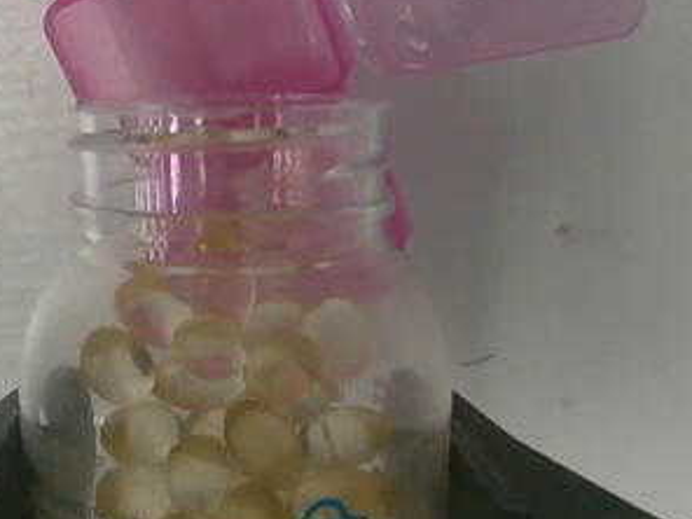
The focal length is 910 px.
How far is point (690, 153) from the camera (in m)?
0.16
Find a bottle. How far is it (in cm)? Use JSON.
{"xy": [237, 372], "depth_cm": 9.0}
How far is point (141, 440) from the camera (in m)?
0.09
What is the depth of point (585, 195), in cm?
16.1
